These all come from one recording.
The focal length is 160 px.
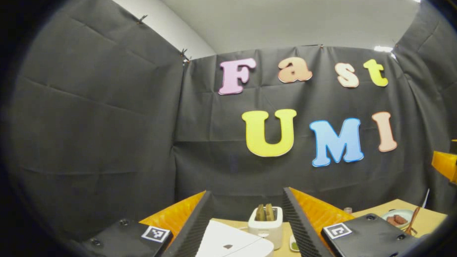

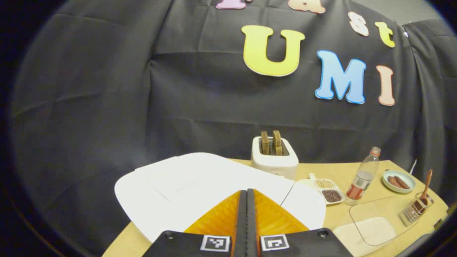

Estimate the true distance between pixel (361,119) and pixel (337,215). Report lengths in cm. 77.2 cm
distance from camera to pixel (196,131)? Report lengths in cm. 90.7 cm
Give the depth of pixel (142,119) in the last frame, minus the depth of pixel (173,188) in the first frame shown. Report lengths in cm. -22.9 cm
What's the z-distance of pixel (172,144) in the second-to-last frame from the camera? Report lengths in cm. 121.5 cm
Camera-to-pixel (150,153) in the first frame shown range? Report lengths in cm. 100.2 cm
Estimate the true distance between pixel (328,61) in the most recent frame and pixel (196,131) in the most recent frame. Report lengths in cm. 90.9 cm
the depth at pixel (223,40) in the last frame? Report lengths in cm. 78.5 cm
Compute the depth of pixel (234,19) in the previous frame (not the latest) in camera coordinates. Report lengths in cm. 222.8 cm
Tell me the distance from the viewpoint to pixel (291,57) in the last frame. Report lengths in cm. 74.3 cm
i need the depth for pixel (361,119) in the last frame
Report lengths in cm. 75.1 cm
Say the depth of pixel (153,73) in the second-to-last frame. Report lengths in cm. 108.4 cm
